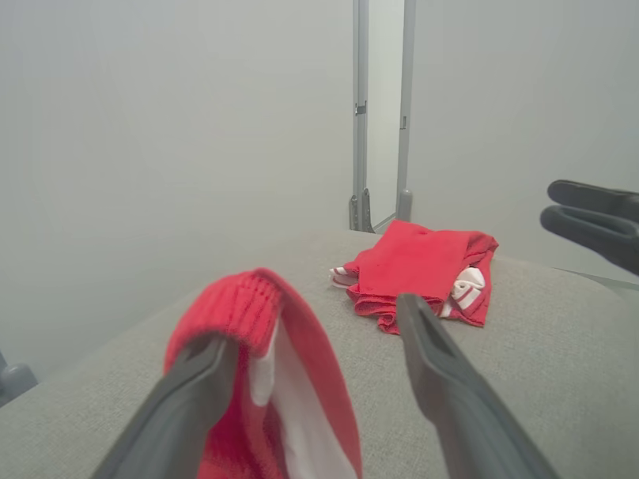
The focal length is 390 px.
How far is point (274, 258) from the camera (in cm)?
56.6
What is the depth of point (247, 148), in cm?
85.9
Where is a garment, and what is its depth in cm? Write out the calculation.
Pixel: (430, 263)
Endpoints: (336, 268), (490, 290)
Size in pixels = sqrt((490 - 336)^2 + (290 - 268)^2) = 156 px
Physical size ≈ 16.7 cm
Depth = focal length * physical size / size in pixels = 390 * 16.7 / 156 = 41.8 cm
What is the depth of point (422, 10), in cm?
98.8
